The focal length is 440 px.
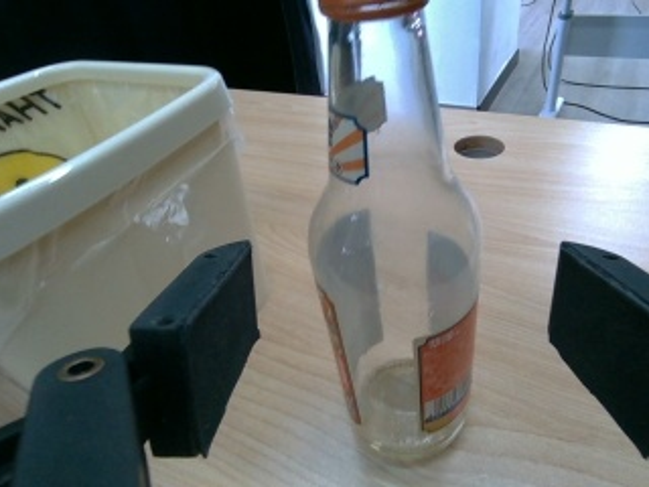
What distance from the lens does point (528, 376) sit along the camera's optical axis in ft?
0.754

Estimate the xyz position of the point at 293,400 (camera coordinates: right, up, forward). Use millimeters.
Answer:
(-17, -87, 246)

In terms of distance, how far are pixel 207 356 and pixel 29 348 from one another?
15.0cm

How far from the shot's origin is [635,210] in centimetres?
31.8

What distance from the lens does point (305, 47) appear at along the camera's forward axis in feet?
5.375

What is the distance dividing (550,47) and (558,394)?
2.692m

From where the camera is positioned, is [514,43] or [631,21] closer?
[631,21]

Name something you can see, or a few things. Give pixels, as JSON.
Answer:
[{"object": "empty glass bottle", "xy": [394, 254]}]

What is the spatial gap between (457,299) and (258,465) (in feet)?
0.465

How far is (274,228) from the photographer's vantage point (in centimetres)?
37.8

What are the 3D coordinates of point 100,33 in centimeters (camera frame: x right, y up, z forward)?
(-68.7, 64.9, 141.9)

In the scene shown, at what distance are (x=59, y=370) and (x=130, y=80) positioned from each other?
0.254 meters

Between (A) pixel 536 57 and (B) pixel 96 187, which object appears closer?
(B) pixel 96 187

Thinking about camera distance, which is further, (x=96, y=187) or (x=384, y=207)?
(x=96, y=187)

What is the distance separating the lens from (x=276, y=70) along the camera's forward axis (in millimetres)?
1580

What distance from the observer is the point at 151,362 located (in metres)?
0.070

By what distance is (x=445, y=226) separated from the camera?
0.436ft

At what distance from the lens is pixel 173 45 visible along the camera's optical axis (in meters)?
1.560
